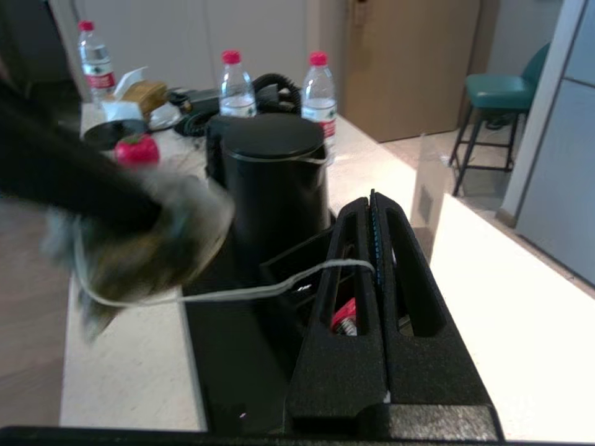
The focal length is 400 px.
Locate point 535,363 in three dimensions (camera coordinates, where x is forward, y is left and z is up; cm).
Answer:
(39.5, -25.0, -14.8)

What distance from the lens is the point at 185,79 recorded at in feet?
7.43

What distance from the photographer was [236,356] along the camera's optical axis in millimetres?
432

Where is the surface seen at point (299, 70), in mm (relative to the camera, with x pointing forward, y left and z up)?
(2400, -17, 914)

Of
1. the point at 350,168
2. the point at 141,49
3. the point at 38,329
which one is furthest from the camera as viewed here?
the point at 141,49

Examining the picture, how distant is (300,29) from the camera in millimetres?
2299

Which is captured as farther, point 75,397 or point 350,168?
point 350,168

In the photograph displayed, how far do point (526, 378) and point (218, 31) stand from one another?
2259 millimetres

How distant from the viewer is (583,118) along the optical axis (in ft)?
4.41

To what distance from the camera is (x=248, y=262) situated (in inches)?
20.07

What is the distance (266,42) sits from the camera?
2283mm

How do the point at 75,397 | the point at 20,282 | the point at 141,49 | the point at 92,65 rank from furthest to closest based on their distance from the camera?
the point at 141,49 → the point at 20,282 → the point at 92,65 → the point at 75,397

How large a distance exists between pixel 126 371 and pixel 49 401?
1.20 m

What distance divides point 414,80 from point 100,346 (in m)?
2.72

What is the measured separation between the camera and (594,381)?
1.221 feet

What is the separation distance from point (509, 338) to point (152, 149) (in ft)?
2.24

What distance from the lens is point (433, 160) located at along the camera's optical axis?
48.2 centimetres

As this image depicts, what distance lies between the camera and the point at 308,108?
2.490ft

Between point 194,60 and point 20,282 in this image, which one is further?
point 194,60

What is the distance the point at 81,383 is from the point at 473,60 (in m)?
3.08

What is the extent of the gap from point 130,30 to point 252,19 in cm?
61.7

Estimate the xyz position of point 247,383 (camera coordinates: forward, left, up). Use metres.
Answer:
(0.403, 0.049, -0.159)

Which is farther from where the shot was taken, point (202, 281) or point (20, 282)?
point (20, 282)
